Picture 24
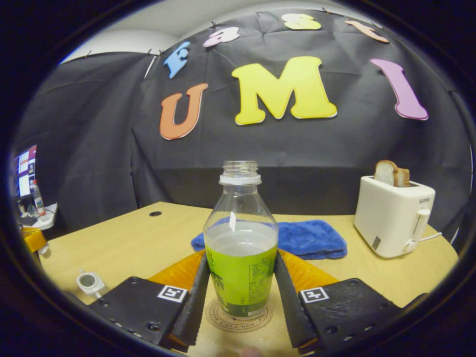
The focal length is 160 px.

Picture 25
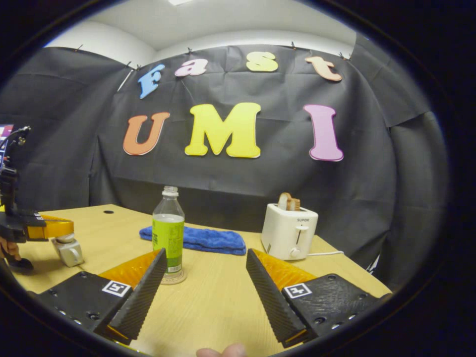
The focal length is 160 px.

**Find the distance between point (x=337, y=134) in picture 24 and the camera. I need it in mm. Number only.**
402

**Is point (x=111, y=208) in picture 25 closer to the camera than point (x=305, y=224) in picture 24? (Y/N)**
N

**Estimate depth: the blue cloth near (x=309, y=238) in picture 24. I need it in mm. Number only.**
307

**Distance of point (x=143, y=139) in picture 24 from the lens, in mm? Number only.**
899

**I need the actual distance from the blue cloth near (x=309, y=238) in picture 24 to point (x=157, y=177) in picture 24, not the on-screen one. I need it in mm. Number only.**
847

